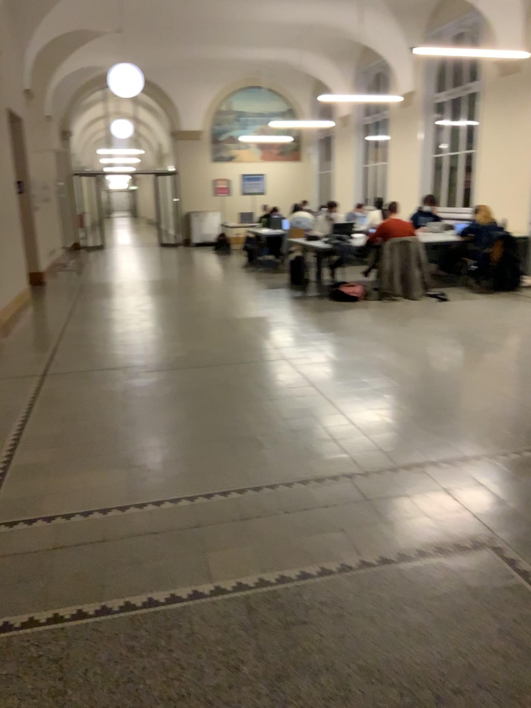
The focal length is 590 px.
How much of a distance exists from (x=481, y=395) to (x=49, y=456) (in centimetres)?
288

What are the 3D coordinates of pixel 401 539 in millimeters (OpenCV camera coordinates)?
(572, 808, 2479)

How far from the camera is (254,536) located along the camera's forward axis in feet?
8.24

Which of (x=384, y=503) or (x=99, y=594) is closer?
(x=99, y=594)

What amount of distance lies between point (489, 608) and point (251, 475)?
134 centimetres

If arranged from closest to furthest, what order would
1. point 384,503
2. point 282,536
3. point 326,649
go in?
point 326,649, point 282,536, point 384,503

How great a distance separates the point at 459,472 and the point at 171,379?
2.38 meters

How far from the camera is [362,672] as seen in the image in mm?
1791

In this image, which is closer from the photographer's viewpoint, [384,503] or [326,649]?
[326,649]

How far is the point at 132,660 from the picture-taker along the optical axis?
6.06 ft

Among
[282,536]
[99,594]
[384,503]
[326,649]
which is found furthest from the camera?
[384,503]

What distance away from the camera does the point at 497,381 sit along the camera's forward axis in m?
4.47

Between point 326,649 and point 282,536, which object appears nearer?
point 326,649

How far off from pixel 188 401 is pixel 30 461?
3.91 feet

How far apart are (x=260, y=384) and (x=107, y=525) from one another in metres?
2.07

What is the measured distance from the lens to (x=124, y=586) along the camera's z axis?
86.6 inches

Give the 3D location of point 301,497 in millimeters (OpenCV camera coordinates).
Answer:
(178, 726, 2838)

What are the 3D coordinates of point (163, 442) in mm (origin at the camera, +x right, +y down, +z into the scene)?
(-593, 565, 3475)

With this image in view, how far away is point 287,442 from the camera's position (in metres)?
3.47

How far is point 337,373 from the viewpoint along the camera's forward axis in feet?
15.6

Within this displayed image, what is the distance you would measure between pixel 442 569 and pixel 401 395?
2.02 metres

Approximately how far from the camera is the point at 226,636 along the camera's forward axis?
1.95 meters

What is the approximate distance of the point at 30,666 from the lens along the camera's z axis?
184 cm
